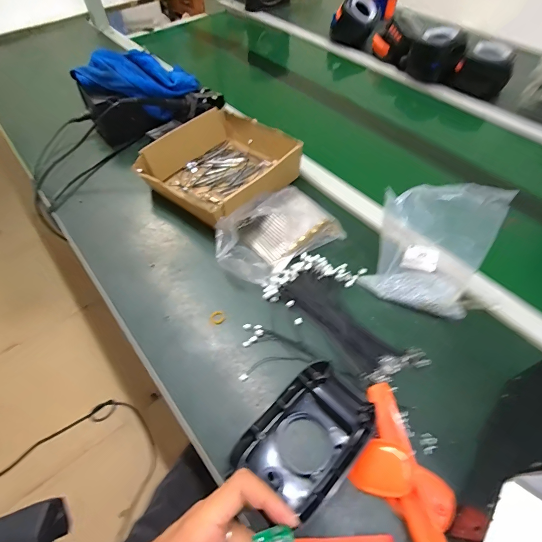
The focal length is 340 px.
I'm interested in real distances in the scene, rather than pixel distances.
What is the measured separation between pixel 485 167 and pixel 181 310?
2.971 ft

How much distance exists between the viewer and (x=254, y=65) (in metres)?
1.27

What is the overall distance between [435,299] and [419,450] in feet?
0.61

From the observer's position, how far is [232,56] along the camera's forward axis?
1.29 m

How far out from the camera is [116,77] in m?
0.62

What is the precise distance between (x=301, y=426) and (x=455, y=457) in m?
0.16

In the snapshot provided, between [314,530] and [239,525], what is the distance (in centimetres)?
11.2

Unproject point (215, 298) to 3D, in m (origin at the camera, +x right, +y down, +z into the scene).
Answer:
(-0.079, 0.038, 0.483)

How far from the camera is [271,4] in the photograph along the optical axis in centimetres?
119.1

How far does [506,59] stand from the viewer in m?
0.75

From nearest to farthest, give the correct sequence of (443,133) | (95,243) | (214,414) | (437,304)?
(214,414) < (437,304) < (95,243) < (443,133)

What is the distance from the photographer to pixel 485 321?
0.44 m

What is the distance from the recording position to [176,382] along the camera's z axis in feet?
1.40

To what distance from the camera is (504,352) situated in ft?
1.36

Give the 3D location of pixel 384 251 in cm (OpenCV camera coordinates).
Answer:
(14.5, -2.5, 43.8)

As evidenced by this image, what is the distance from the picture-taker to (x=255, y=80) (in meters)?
1.31

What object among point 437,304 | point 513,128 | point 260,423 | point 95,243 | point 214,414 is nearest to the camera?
point 260,423

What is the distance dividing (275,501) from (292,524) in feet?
0.06

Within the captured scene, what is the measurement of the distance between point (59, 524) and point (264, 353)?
0.812 ft

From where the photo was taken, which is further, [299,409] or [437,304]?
[437,304]

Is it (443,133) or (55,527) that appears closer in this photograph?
(55,527)

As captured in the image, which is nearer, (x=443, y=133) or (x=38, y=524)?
(x=38, y=524)

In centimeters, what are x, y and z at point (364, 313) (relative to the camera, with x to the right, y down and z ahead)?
(12.7, 5.7, 46.5)
